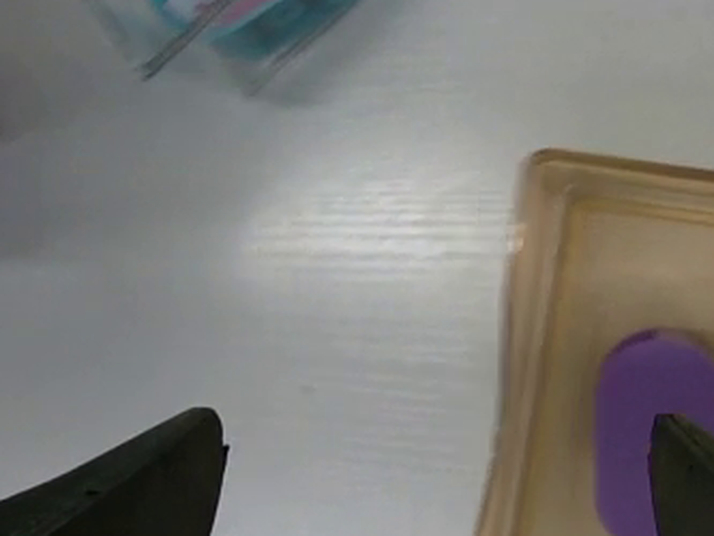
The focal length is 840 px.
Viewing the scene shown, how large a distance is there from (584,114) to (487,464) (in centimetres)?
11.8

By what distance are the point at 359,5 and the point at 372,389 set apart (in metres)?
0.127

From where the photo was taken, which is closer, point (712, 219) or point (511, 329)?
point (712, 219)

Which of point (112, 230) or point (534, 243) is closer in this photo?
point (534, 243)

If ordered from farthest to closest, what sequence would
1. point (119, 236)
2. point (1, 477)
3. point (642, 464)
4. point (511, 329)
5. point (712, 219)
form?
point (1, 477) > point (119, 236) > point (511, 329) > point (712, 219) > point (642, 464)

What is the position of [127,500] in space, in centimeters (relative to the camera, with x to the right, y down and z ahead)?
(-2.9, 3.0, 11.1)

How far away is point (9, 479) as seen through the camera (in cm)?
33.4

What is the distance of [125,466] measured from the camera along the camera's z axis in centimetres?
11.7

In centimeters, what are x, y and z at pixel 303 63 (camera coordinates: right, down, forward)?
(-1.7, -6.8, 28.8)

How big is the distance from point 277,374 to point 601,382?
118 millimetres

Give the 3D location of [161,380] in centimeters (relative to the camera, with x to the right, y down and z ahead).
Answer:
(-6.9, 4.1, 31.1)

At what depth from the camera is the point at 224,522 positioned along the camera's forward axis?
12.06 inches

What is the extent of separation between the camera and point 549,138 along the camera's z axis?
264 mm

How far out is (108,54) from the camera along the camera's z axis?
0.312 m

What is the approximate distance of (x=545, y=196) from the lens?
0.264m

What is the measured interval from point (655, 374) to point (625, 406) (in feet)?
0.041

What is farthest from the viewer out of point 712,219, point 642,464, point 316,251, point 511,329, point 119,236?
point 119,236

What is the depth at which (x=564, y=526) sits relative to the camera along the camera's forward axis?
0.266 meters

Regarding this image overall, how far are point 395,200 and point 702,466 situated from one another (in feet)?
0.597

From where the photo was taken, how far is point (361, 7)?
281 millimetres

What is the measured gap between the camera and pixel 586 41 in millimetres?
259

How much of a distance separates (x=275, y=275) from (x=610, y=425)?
0.126 m

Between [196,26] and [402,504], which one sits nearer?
[196,26]
